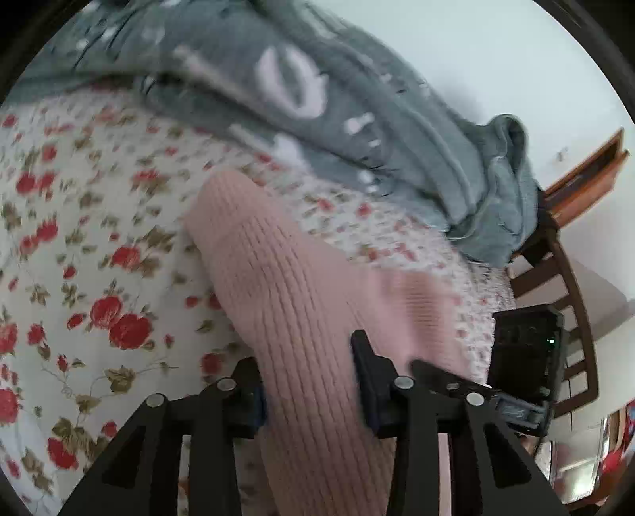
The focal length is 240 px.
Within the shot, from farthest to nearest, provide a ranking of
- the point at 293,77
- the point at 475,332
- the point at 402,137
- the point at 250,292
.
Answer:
1. the point at 475,332
2. the point at 402,137
3. the point at 293,77
4. the point at 250,292

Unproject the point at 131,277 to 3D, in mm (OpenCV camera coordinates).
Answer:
(-109, 1, 116)

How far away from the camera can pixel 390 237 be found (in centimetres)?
32.8

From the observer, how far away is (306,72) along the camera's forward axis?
19.0 cm

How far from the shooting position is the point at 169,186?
0.525 feet

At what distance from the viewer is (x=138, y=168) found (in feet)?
0.482

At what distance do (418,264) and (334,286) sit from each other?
0.273 metres

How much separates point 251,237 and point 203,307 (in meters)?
0.056

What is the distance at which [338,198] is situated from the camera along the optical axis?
0.963ft

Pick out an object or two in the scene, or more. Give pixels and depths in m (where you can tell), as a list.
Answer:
- rose-printed white bedsheet (80,247)
- pink ribbed knit garment (286,278): 0.109 m
- grey patterned blanket (318,98): 0.215 m

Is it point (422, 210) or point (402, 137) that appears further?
point (422, 210)

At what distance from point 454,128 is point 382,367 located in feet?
1.669

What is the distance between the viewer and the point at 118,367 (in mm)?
90

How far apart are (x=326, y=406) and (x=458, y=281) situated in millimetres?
467

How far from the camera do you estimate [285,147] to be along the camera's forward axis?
0.251 m

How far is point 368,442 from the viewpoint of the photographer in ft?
0.245

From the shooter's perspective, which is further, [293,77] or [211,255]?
[293,77]

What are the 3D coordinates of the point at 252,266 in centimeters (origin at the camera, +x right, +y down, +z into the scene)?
(-2.9, -0.5, 11.4)
